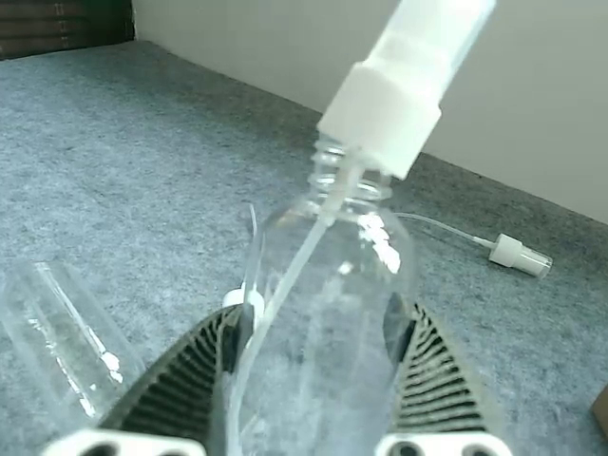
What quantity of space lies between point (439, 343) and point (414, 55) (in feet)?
0.216

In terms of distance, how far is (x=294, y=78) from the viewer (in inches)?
21.83

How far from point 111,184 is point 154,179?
1.36 inches

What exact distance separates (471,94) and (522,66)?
5.2 centimetres

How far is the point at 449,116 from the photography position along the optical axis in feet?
1.497

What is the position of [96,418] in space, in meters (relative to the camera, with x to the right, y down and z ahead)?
(-0.104, 0.091, 0.205)

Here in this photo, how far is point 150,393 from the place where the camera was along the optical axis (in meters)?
0.087

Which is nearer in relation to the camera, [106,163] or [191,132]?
[106,163]

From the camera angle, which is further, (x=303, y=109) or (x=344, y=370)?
(x=303, y=109)

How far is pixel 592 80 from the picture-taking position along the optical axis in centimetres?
36.9

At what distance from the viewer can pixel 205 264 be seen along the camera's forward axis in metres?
0.299

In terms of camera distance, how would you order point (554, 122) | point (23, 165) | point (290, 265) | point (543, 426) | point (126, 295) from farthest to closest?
point (554, 122) → point (23, 165) → point (126, 295) → point (543, 426) → point (290, 265)

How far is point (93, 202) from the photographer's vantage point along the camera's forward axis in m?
0.340

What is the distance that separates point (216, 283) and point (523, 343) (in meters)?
0.204

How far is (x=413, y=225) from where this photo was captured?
0.370 meters

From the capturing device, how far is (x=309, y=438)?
114 mm

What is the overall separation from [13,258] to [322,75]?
1.257ft

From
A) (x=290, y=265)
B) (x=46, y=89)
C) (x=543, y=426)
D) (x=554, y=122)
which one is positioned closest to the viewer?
(x=290, y=265)

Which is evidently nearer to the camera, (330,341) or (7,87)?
(330,341)

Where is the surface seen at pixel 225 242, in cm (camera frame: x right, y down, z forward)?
(-6.7, 1.1, 32.1)

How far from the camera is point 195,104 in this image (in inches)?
20.53

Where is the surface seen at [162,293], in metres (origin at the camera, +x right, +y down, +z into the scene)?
(-0.097, 0.041, 0.273)

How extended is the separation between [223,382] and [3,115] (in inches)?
18.84
